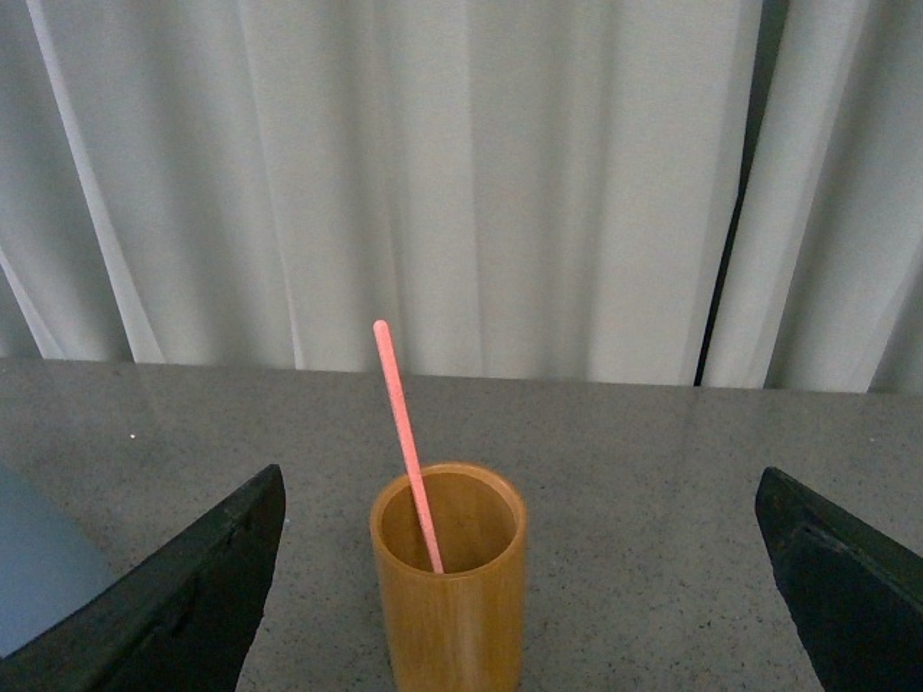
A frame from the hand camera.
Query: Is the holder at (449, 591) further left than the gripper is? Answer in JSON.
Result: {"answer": true}
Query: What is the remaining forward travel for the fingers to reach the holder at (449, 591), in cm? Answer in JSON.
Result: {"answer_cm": 9.4}
